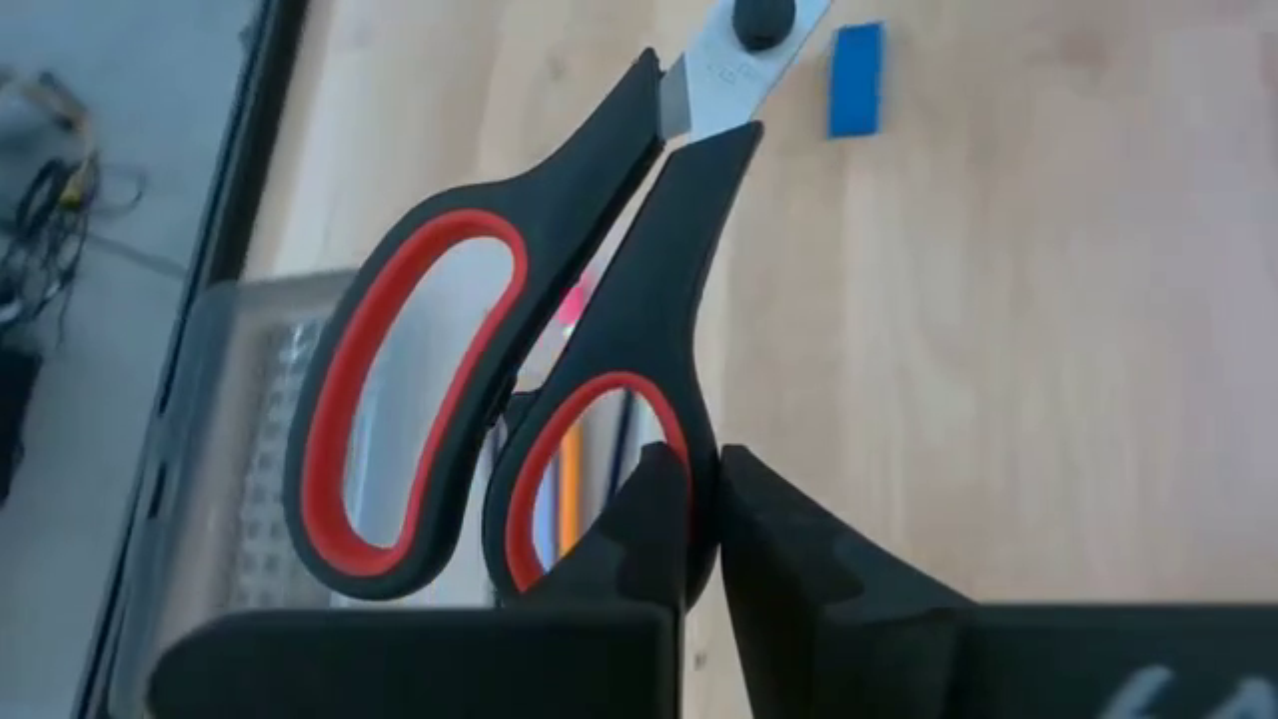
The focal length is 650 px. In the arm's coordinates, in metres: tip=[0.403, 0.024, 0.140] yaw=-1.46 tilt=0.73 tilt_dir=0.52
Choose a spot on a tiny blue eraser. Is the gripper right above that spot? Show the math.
Tiny blue eraser: at (859, 38)
Going straight down, the gripper lands at: (803, 529)
Error right in the image ≈ 0.041 m
Error up in the image ≈ 0.202 m
Image right, in the arm's axes = (cos(yaw), sin(yaw)) = (cos(-1.46), sin(-1.46)) = (0.111, -0.994)
Image up, in the arm's axes = (-sin(yaw), cos(yaw)) = (0.994, 0.111)
Move = error right × image right + error up × image up = 0.041 × (0.111, -0.994) + 0.202 × (0.994, 0.111) = (0.205, -0.018) m
New position = tip + move = (0.403, 0.024) + (0.205, -0.018) = (0.608, 0.006) m
Length of the move = √(0.205² + (-0.018)²) = 0.206 m
Lined up (within 0.02 m)? 0.206 ≥ 0.02, so no
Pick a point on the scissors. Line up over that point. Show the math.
Scissors: at (548, 210)
Going straight down, the gripper lands at: (803, 529)
Error right in the image ≈ -0.018 m
Error up in the image ≈ 0.040 m
Image right, in the arm's axes = (cos(yaw), sin(yaw)) = (cos(-1.46), sin(-1.46)) = (0.111, -0.994)
Image up, in the arm's axes = (-sin(yaw), cos(yaw)) = (0.994, 0.111)
Move = error right × image right + error up × image up = -0.018 × (0.111, -0.994) + 0.040 × (0.994, 0.111) = (0.038, 0.022) m
New position = tip + move = (0.403, 0.024) + (0.038, 0.022) = (0.441, 0.046) m
Length of the move = √(0.038² + 0.022²) = 0.044 m
Lined up before the move (within 0.02 m)? 0.044 ≥ 0.02, so no
